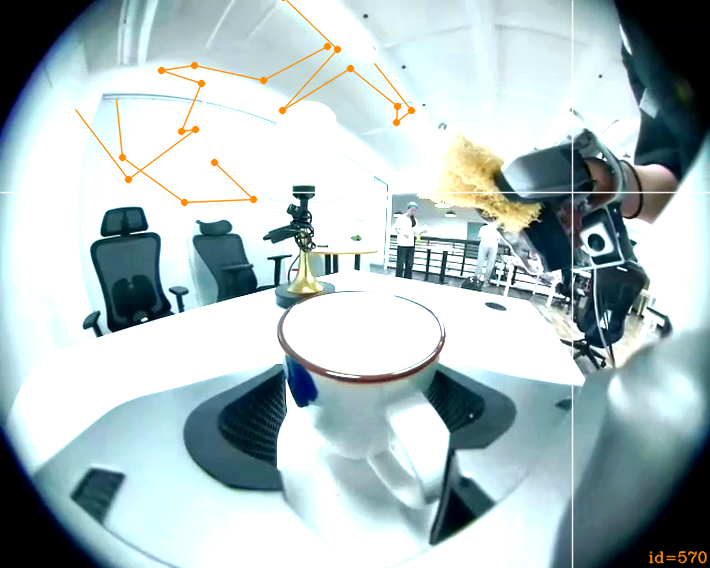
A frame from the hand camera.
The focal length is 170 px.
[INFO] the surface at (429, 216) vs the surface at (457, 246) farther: surface at (429, 216)
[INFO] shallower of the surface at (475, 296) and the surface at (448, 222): surface at (475, 296)
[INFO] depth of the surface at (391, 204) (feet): 14.2
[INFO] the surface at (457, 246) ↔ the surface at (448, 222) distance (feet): 3.6
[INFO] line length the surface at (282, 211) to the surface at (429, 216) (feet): 15.3
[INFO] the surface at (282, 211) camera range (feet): 6.3
